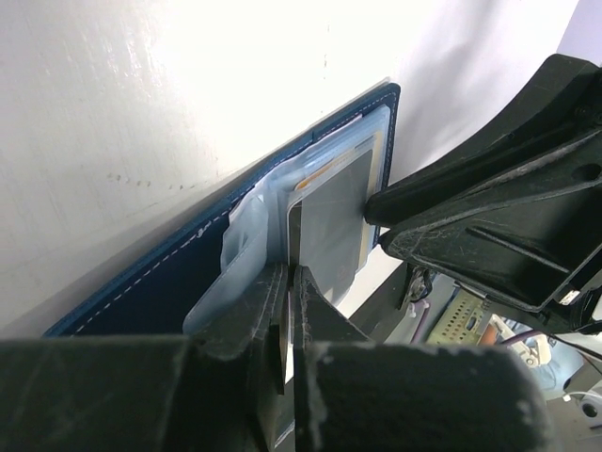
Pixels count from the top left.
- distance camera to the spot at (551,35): 404 millimetres
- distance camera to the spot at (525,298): 169 millimetres
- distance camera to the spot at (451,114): 252 millimetres
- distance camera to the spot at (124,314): 100 millimetres
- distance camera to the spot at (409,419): 30 millimetres
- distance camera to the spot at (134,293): 100 millimetres
